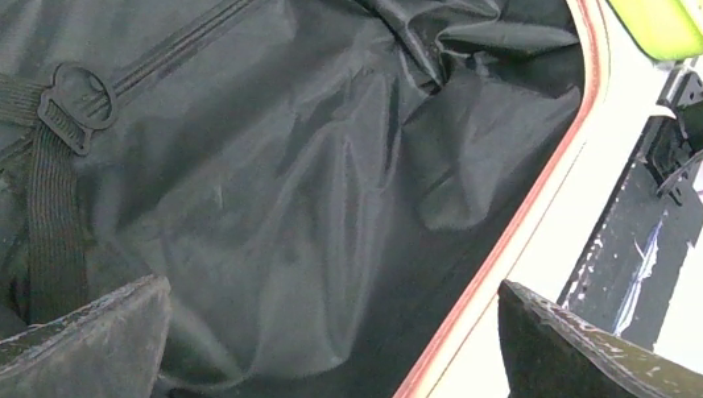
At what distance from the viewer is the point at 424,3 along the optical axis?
0.402m

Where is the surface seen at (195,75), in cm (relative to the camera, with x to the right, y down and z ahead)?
(-9.0, -7.1, 33.3)

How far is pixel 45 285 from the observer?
0.810 feet

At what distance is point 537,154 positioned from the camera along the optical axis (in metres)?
0.362

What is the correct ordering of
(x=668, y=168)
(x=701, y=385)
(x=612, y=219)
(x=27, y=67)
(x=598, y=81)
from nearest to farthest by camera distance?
(x=701, y=385)
(x=27, y=67)
(x=598, y=81)
(x=612, y=219)
(x=668, y=168)

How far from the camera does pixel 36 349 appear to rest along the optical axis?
9.2 cm

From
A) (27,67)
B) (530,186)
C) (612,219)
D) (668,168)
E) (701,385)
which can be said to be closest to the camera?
(701,385)

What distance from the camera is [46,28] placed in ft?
0.952

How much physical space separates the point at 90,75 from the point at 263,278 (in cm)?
14.0

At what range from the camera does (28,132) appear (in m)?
0.277

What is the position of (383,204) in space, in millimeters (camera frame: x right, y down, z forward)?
(20, 4, 364)

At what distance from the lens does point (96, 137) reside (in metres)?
0.296

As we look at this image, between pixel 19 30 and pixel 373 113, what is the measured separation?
20.8 centimetres

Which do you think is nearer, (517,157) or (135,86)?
(135,86)

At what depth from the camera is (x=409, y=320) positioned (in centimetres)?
29.0

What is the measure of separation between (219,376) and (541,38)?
1.058 ft

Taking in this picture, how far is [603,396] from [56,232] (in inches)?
9.80

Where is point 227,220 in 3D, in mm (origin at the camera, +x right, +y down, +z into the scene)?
(-68, 12, 314)

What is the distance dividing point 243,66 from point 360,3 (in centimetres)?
10.6

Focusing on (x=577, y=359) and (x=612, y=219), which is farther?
(x=612, y=219)

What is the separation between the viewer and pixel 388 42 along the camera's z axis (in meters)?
0.402

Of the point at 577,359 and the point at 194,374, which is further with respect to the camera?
the point at 194,374

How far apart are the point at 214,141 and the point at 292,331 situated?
0.115 metres
